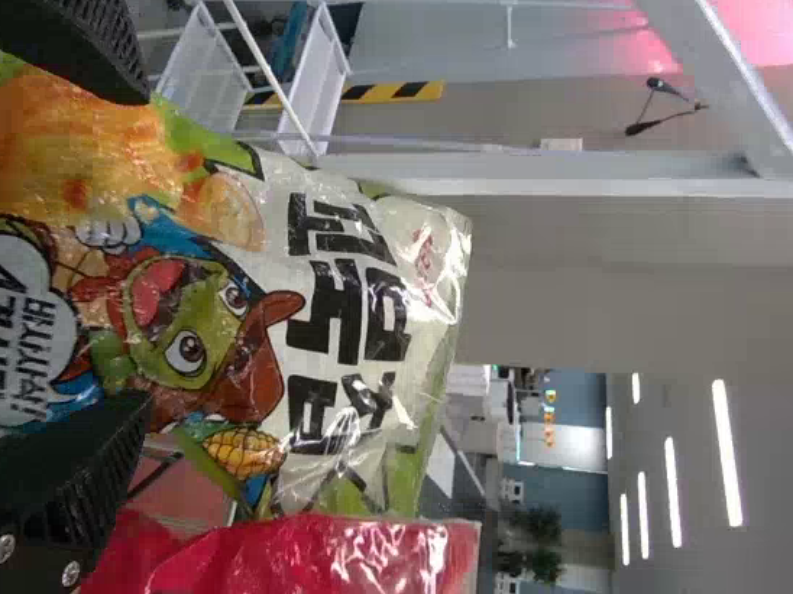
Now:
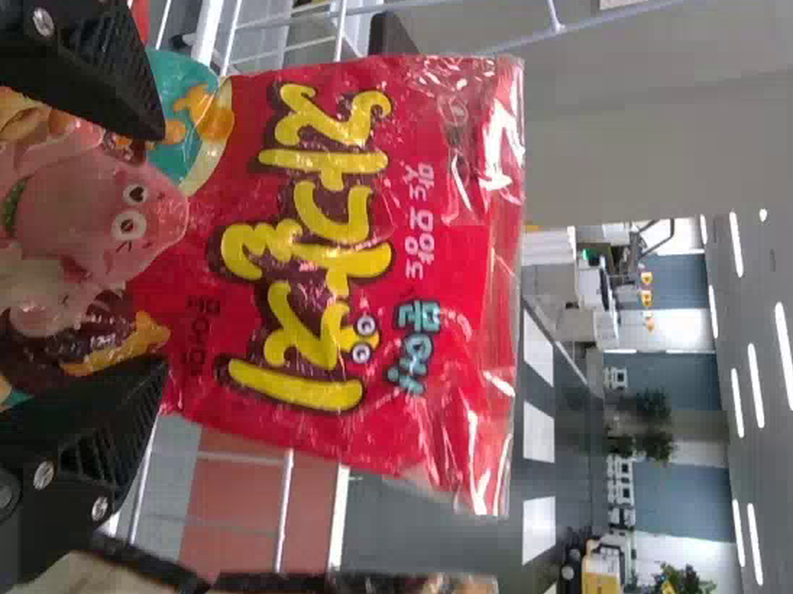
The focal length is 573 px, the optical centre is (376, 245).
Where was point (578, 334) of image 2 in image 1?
[480, 446]
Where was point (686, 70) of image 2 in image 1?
[612, 247]
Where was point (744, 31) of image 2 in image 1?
[666, 220]
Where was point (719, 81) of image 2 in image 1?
[641, 264]
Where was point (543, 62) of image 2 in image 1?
[480, 213]
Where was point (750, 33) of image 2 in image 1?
[671, 224]
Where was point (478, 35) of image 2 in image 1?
hidden
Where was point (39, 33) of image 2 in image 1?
on the gripper
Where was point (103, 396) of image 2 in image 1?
on the gripper
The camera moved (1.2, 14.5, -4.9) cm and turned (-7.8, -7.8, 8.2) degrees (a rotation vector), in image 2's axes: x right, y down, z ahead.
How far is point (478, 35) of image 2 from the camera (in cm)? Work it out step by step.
Same point in image 1: hidden, so can't triangulate
Estimated depth: about 160.5 cm
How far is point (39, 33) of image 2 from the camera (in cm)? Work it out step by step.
Same point in image 1: it moves with the camera, so can't triangulate
Estimated depth: about 11.1 cm
